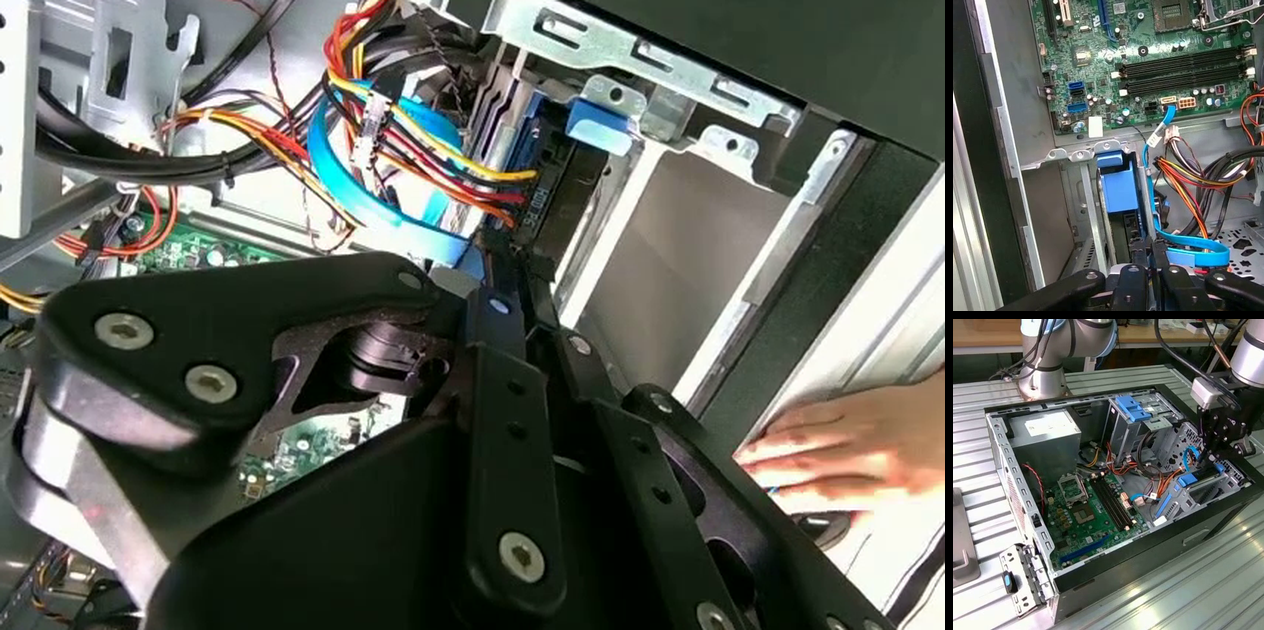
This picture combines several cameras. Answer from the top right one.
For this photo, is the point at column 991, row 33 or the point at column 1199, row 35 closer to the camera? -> the point at column 991, row 33
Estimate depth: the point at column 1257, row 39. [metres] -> approximately 0.30 m
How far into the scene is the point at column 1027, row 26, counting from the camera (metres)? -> approximately 0.30 m
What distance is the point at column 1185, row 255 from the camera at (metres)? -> approximately 0.17 m
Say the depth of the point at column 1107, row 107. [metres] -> approximately 0.31 m
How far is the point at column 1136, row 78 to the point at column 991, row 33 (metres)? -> approximately 0.18 m
